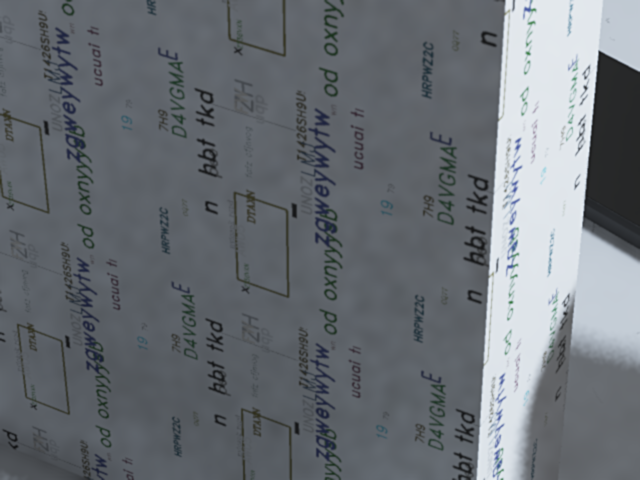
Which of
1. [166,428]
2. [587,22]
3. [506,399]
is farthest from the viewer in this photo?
[166,428]

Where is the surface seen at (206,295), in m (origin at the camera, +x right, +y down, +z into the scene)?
(-0.028, 0.013, 0.524)

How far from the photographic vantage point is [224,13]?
1.540 feet

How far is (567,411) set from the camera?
61.2 centimetres

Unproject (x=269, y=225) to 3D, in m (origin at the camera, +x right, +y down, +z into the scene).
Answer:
(-0.012, -0.003, 0.500)

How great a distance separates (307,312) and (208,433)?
0.198ft

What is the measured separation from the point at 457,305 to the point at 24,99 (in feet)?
0.384

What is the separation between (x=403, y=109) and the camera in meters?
0.460

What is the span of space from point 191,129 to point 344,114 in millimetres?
43

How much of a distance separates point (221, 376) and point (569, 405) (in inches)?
4.83

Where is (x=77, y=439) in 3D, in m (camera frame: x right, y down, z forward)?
(-0.065, 0.054, 0.583)

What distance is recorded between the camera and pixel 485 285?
0.477 meters

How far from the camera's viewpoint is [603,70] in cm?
73.3

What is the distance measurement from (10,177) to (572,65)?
14.5 centimetres

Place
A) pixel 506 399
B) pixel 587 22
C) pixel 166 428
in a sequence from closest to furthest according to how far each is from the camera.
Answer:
pixel 587 22
pixel 506 399
pixel 166 428

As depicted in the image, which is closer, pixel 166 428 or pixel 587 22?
pixel 587 22

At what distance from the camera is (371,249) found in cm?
48.8

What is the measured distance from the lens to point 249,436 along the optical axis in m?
0.546

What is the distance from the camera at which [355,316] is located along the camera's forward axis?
1.649 ft

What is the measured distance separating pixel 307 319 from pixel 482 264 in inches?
2.19

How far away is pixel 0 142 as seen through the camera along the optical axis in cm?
53.0

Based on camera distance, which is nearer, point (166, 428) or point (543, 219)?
point (543, 219)
